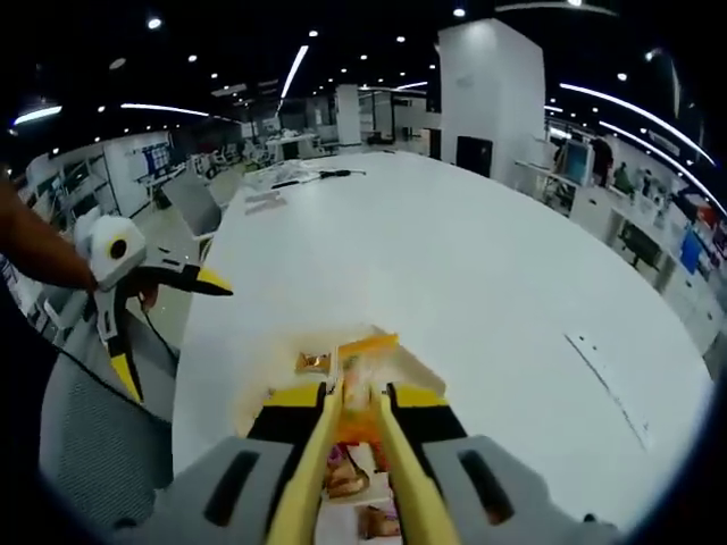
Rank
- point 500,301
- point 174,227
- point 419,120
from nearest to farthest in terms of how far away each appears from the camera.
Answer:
1. point 500,301
2. point 174,227
3. point 419,120

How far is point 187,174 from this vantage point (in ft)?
3.920

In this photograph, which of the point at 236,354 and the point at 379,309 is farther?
the point at 379,309

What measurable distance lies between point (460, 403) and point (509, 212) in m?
0.675

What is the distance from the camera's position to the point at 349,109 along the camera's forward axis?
5243 millimetres

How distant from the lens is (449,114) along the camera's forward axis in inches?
94.79

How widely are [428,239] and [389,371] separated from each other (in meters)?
0.344

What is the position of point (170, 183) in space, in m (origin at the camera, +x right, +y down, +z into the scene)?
(-1.076, -0.548, 0.969)

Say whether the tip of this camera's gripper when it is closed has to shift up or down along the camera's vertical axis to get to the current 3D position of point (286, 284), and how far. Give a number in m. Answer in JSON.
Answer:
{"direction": "up", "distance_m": 0.046}

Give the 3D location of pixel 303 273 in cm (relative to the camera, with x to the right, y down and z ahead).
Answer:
(-10.3, -1.1, 43.6)

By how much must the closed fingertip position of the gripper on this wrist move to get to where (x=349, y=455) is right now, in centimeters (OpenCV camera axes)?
(-2.0, 10.8, 4.9)

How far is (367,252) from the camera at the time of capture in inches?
18.91

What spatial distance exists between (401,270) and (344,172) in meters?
0.767

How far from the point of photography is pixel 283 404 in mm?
82

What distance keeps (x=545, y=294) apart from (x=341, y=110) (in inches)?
263.26

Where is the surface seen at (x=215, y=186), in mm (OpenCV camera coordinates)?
(-3128, -2008, 4242)

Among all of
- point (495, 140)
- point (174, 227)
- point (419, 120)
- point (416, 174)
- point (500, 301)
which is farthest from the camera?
point (419, 120)

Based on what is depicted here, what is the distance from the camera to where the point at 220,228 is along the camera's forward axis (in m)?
0.648

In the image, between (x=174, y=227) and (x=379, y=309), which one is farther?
(x=174, y=227)

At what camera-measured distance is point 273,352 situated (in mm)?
298

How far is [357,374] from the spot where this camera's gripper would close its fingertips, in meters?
0.013

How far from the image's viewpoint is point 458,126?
237.5 centimetres

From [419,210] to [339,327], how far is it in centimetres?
46.1

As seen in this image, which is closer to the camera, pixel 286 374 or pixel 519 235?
pixel 286 374

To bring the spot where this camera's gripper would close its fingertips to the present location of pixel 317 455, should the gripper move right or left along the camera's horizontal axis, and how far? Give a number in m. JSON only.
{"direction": "left", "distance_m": 0.023}

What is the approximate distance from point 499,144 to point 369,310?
2.677 metres

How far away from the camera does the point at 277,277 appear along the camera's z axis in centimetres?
43.0
